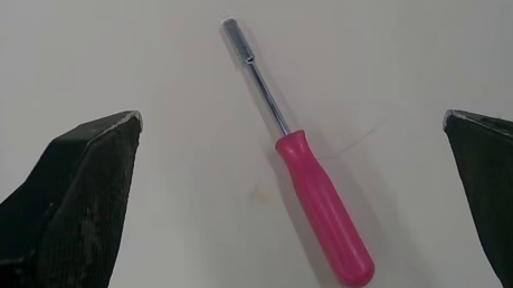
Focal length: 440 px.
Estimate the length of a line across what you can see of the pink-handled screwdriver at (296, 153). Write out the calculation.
Real size ≈ 17.5 cm
Opposite edges: (229, 19), (362, 286)
Apparent size = √((362 − 229)² + (286 − 19)²) = 298 px
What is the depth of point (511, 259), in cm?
7.8
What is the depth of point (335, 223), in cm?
22.7
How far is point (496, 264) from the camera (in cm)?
8.3
